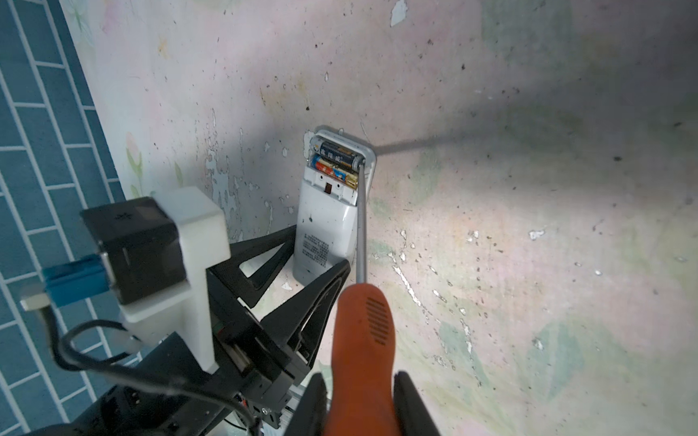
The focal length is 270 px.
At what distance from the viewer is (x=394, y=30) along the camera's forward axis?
16.3cm

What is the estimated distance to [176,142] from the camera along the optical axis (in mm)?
352

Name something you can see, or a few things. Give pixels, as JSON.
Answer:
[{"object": "steel screwdriver", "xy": [360, 333]}]

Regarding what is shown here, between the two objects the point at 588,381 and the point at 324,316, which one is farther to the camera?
the point at 324,316

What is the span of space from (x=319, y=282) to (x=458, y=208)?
10.1cm

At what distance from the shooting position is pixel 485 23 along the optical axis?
13.7 centimetres

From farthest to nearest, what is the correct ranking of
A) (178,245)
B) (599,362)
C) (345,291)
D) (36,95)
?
1. (36,95)
2. (599,362)
3. (178,245)
4. (345,291)

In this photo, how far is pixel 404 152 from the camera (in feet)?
0.579

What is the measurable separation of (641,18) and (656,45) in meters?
0.011

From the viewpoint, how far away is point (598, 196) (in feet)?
0.410

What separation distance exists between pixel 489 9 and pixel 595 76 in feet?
0.183

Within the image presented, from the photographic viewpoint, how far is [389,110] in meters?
0.176

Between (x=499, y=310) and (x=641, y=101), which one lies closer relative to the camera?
(x=641, y=101)

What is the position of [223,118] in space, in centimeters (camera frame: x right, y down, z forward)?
(-12.4, -9.2, 28.1)

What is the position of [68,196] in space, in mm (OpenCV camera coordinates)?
(-501, -35, 506)

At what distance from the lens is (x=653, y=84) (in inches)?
4.26

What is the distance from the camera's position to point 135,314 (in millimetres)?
113

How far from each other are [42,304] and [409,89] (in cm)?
19.1
